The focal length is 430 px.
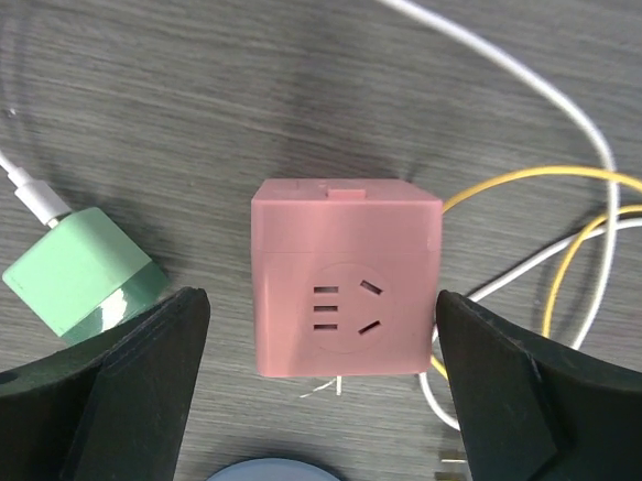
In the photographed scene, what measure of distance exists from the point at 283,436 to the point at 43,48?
197 mm

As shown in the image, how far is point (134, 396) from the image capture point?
0.092m

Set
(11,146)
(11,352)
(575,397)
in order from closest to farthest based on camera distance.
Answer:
1. (575,397)
2. (11,146)
3. (11,352)

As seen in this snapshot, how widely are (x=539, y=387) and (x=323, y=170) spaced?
0.125m

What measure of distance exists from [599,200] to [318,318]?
0.480 feet

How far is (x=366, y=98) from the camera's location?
0.576 feet

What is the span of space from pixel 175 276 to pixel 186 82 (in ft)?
0.267

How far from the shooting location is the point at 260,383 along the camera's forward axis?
20.6cm

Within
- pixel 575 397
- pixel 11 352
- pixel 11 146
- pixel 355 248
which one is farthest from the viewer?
pixel 11 352

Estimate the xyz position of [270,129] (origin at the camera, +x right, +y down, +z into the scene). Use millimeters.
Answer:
(-21, -45, 177)

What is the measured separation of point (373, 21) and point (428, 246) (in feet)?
0.323

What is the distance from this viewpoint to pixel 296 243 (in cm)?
12.4

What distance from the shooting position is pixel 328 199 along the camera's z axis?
127 millimetres

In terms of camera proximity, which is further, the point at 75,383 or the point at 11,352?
the point at 11,352

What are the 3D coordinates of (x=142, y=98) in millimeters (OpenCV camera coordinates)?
(-70, -56, 172)

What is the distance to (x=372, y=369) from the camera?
5.27 inches

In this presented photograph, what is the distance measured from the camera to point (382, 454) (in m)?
0.219

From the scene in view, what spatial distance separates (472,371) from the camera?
0.113 m

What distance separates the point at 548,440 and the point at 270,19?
0.536 ft

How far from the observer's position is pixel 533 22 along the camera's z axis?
171mm

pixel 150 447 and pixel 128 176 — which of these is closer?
pixel 150 447

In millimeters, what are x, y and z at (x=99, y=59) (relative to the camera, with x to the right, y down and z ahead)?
(-85, -70, 168)

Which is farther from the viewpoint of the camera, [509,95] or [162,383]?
[509,95]
